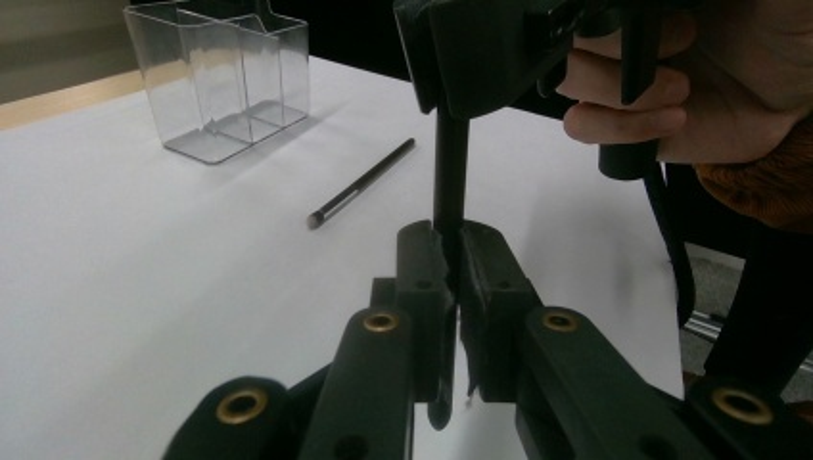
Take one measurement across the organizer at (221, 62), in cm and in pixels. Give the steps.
Physical span ≈ 13.0 cm
Edges: (144, 83), (307, 83)
Span in pixels = 307 − 144 = 163 px
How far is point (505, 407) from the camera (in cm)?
18.9
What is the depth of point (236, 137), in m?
0.33
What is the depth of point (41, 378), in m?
0.17
